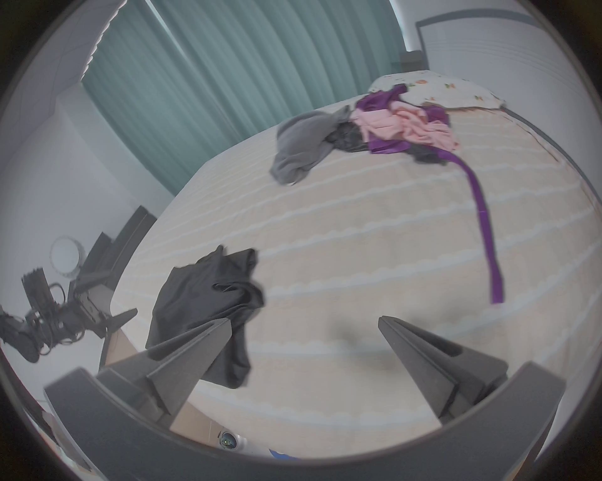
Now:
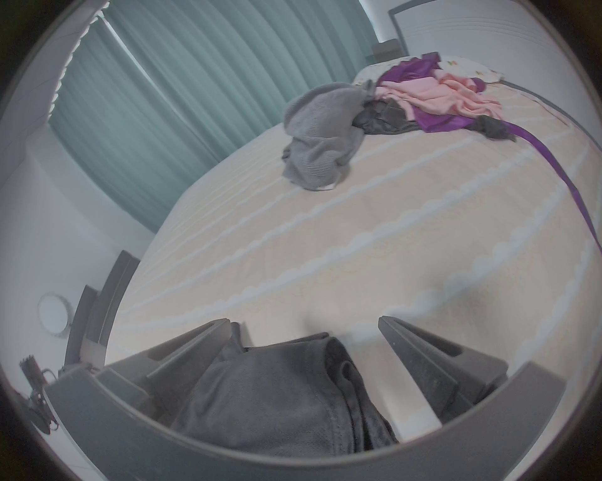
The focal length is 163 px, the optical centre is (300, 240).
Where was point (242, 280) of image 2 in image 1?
[231, 228]
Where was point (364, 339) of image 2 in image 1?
[268, 255]
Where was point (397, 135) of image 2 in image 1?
[351, 153]
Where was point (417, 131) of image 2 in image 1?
[366, 151]
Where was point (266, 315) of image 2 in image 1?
[236, 244]
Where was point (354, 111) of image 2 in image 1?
[324, 133]
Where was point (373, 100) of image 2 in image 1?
[346, 122]
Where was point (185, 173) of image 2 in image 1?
[208, 145]
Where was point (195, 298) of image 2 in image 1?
[203, 237]
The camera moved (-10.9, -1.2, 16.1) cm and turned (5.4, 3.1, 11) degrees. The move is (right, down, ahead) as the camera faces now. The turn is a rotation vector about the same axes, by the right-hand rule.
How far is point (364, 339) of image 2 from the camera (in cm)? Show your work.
Match in image 1: (268, 255)
Lens distortion: too large to triangulate
Depth ~ 10.6 cm
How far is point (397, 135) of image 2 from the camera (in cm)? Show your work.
Match in image 1: (351, 153)
Lens distortion: too large to triangulate
Depth ~ 23.7 cm
